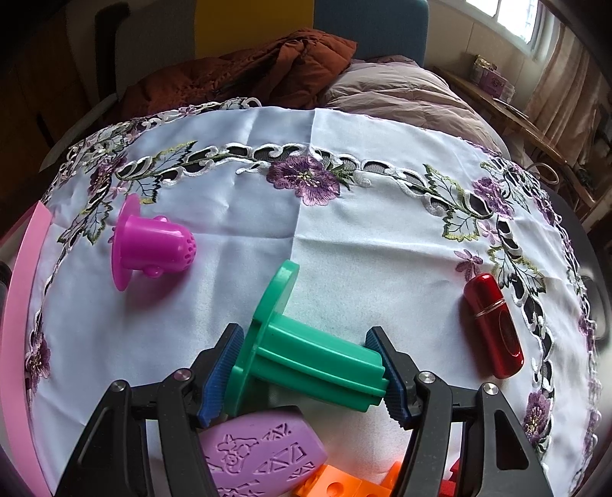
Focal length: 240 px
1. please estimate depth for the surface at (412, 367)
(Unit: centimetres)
8.0 centimetres
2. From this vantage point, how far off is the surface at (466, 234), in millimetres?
159 millimetres
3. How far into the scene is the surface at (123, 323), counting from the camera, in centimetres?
10.9 centimetres
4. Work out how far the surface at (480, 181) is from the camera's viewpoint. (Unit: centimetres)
19.9 centimetres
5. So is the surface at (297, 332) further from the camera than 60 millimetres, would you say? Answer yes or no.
yes
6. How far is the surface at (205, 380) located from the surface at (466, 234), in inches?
7.9 inches
